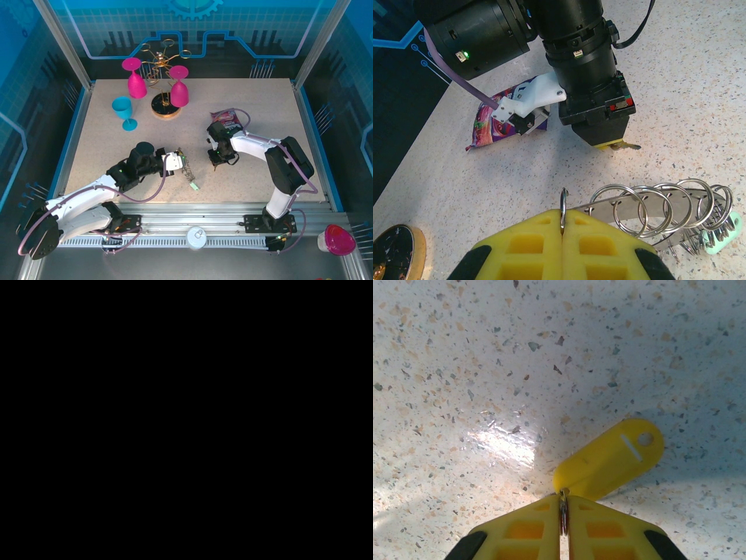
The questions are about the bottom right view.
Getting the TCP in line with the yellow tag at (611,458) takes 1.9 cm to the right and 1.9 cm up.
Measured along the approach axis, the fingertips are short of the yellow tag at (611,458) by 0.7 cm.
